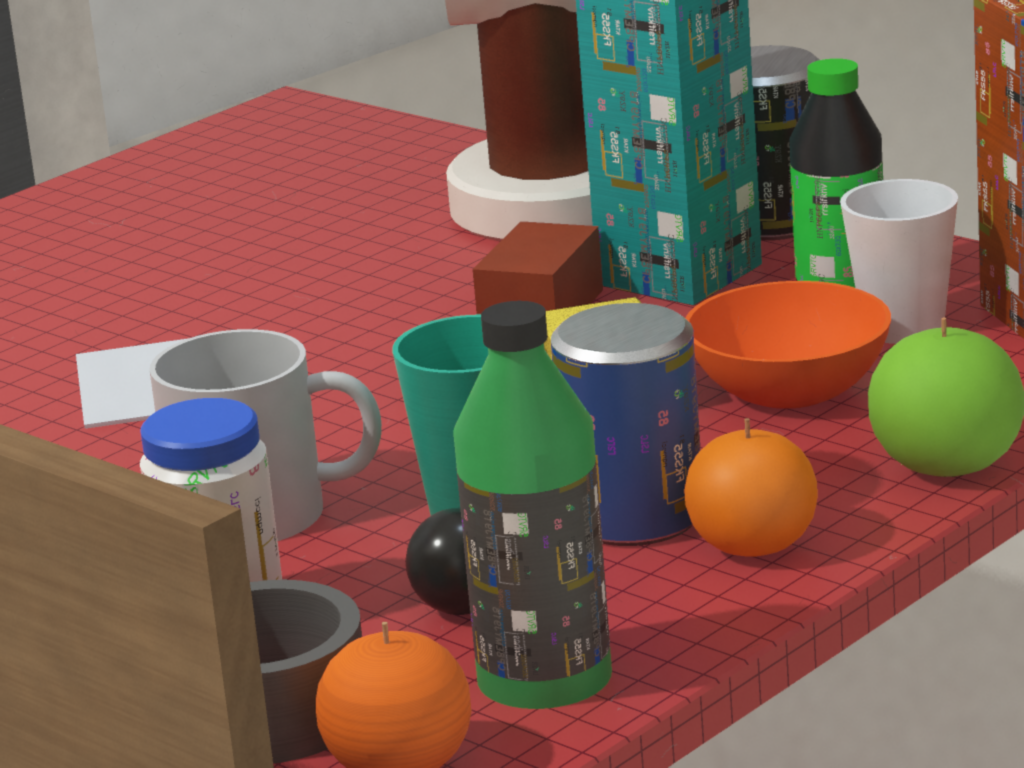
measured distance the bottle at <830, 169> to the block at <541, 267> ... 0.18 m
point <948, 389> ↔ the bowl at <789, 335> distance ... 0.21 m
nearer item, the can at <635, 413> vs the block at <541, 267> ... The can
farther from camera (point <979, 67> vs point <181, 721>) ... Point <979, 67>
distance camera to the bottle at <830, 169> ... 1.87 m
